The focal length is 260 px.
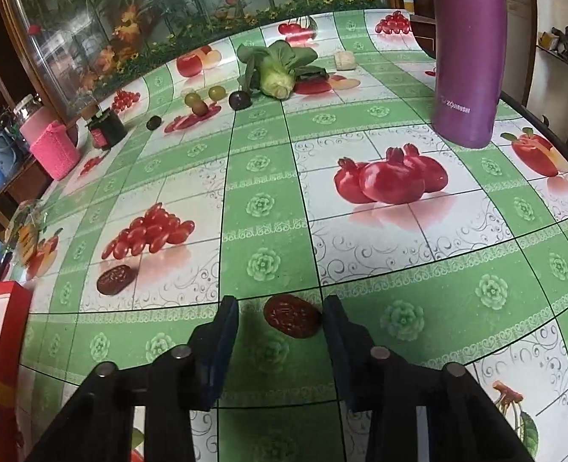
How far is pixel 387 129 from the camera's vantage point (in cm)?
21.4

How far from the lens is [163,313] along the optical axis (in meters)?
0.145

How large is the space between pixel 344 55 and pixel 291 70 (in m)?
0.094

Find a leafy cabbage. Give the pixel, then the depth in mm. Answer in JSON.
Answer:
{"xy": [278, 68], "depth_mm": 282}

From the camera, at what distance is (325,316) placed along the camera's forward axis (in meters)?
0.107

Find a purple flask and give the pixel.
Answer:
(467, 42)

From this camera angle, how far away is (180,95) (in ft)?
1.285

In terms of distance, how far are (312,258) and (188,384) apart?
9.8 centimetres

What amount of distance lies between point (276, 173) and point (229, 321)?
12.8 centimetres

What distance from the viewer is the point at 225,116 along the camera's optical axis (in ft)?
0.977

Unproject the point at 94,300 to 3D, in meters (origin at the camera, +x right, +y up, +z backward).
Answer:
(-0.149, -0.054, -0.162)

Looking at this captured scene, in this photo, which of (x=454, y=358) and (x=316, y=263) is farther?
(x=316, y=263)

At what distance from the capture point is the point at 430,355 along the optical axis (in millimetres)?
99

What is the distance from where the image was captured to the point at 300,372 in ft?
0.360

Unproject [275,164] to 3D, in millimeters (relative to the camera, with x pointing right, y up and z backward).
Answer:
(-7, 54, -209)

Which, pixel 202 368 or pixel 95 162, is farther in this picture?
pixel 95 162

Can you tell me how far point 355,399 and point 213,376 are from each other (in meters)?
0.045

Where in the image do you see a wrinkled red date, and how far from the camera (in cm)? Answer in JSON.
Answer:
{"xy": [291, 315], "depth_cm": 11.5}

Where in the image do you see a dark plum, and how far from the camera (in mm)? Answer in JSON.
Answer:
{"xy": [239, 100], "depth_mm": 290}

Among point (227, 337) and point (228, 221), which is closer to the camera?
point (227, 337)

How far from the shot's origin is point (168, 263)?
0.168 metres
